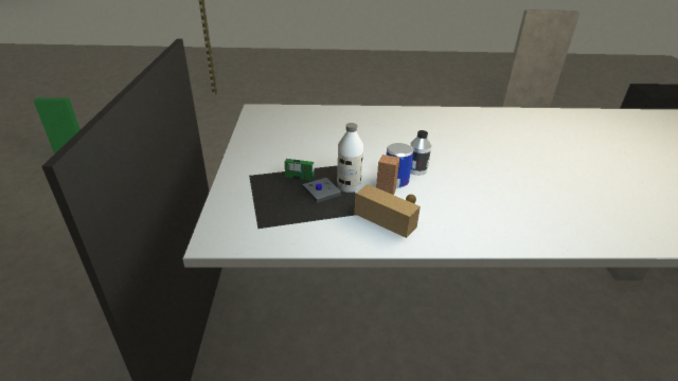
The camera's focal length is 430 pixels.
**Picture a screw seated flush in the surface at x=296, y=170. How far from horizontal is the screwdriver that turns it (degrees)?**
0 deg

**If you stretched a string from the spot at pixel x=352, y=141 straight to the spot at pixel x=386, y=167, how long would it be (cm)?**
11 centimetres

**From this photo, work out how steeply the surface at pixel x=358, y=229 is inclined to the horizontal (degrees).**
0 deg

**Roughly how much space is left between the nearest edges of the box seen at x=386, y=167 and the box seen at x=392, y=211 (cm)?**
5 centimetres

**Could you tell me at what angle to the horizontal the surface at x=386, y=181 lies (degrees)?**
90 deg

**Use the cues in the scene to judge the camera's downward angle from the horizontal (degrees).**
34 deg

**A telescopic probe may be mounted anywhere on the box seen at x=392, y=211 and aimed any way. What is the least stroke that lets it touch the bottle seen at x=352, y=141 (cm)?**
7 centimetres

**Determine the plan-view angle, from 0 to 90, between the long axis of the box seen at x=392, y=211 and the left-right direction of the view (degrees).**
37 deg

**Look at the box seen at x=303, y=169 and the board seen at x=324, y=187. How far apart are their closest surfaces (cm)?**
2 centimetres

